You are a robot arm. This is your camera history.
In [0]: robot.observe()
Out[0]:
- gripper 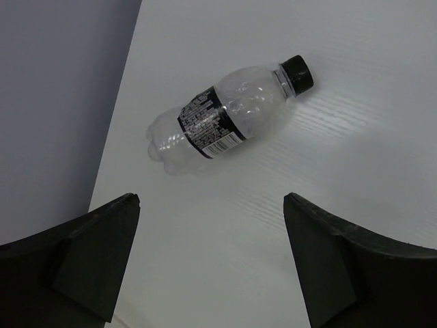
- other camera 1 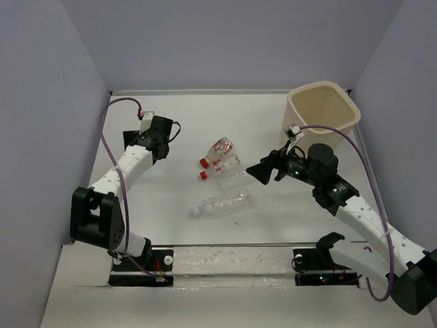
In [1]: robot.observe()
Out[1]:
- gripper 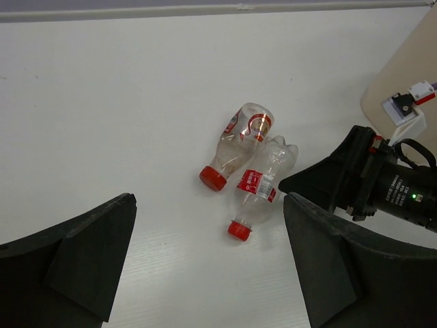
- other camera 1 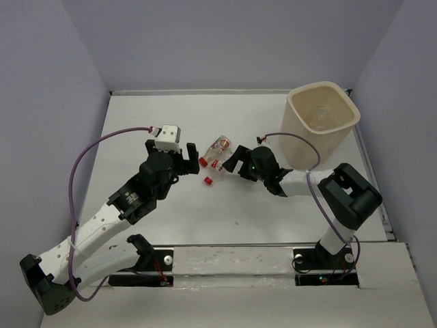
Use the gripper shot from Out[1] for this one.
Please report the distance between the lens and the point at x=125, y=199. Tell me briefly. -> Its depth is about 5.3 inches.
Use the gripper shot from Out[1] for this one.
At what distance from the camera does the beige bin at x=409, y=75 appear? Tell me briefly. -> Approximately 15.8 inches.
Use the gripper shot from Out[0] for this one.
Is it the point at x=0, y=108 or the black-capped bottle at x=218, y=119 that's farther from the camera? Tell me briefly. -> I'd go with the point at x=0, y=108.
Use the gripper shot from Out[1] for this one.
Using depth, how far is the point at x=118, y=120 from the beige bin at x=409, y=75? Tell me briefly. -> 18.2 inches
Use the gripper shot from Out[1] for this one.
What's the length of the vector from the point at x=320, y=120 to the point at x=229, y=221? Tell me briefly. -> It's about 10.1 inches.
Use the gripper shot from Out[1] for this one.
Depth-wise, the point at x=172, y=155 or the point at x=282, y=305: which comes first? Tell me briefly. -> The point at x=282, y=305 is closer.
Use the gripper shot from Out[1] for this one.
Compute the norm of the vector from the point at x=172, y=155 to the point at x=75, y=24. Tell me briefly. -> I get 13.5 inches.
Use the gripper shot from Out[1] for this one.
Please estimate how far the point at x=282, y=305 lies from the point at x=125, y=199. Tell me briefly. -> Roughly 12.2 inches.
